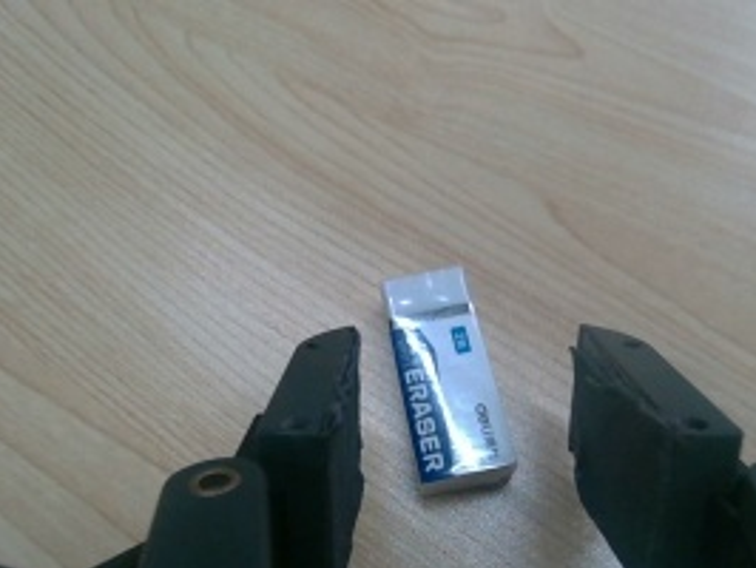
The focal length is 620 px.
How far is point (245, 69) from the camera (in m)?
0.172
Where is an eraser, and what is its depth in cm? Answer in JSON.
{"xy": [447, 381], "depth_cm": 11.8}
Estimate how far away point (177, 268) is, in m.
0.145
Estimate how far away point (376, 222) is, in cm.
14.8
